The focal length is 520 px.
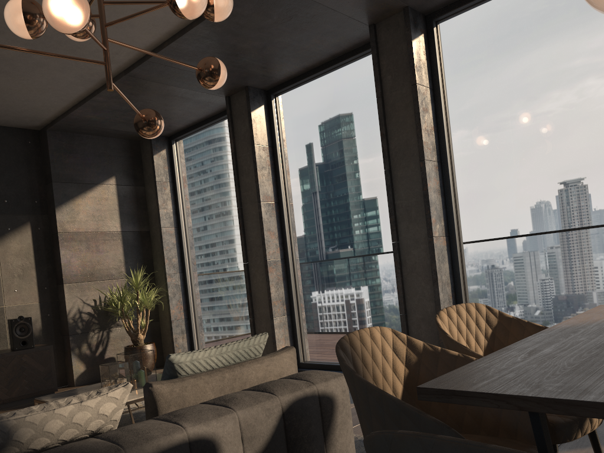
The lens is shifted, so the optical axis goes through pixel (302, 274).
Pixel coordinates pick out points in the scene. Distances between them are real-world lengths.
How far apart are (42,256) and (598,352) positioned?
20.1 feet

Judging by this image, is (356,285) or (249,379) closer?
(249,379)

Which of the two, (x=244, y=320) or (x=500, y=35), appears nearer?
(x=500, y=35)

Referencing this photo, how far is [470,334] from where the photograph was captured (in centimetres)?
215

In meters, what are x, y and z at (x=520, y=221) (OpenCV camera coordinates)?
(1.63, -0.39, 3.88)

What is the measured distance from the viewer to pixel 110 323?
643cm

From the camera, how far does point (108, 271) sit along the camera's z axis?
6465 millimetres

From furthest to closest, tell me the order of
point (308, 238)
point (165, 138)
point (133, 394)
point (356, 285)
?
1. point (165, 138)
2. point (308, 238)
3. point (356, 285)
4. point (133, 394)

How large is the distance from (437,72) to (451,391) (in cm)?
373

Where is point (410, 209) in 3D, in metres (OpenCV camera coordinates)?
(0.88, -0.53, 4.20)

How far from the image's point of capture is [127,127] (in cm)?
628

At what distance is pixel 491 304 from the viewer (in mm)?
4076

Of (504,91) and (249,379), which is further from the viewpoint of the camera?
(504,91)

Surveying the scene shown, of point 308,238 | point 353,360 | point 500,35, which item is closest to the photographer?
point 353,360

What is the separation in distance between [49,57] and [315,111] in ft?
7.84

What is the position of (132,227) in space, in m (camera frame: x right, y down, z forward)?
(-2.20, -0.61, 6.75)

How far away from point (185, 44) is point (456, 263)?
2.85 m

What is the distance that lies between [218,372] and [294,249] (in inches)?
135

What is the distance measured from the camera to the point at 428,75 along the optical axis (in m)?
4.19

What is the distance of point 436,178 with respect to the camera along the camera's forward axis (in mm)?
4158

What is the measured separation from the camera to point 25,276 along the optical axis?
5.95 meters

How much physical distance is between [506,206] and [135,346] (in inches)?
175

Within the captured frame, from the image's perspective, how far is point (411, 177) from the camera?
417cm
